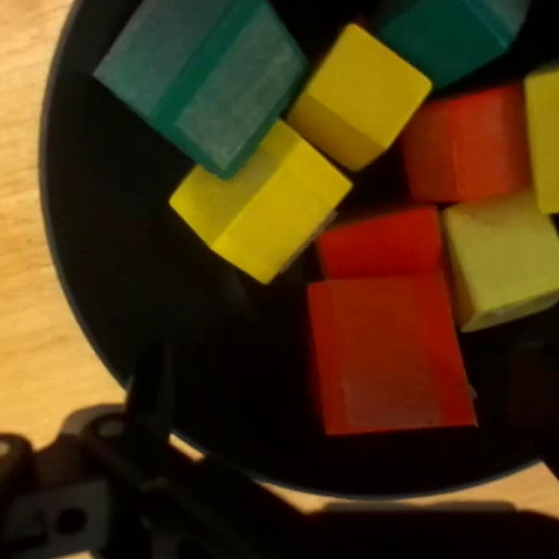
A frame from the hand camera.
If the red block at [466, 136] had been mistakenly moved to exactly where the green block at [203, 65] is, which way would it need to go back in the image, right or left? right
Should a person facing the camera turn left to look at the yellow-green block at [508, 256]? yes
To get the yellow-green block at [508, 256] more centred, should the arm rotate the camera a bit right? yes
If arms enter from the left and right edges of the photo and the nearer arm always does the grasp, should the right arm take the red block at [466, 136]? yes
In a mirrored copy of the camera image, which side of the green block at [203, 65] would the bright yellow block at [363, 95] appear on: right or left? left
